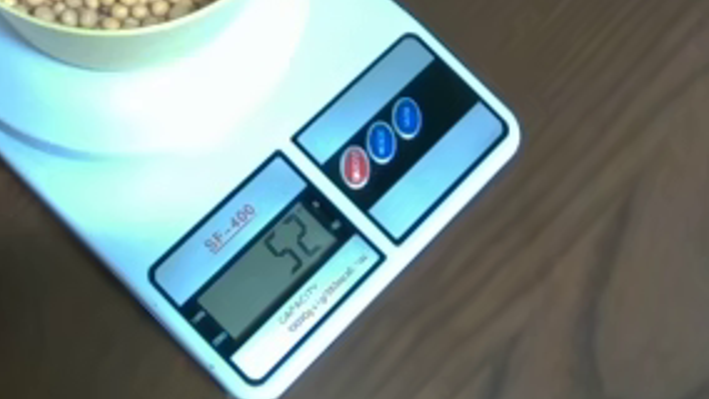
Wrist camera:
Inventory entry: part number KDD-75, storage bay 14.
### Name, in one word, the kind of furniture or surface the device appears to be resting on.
Table

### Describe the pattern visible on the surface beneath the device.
Streaky wood grain

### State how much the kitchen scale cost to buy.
Can't tell from the photo

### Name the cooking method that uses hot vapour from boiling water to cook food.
Steaming

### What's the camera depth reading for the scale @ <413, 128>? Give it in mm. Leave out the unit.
312

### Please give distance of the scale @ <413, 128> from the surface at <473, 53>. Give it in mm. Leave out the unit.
59

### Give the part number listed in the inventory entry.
The part number is KDD-75.

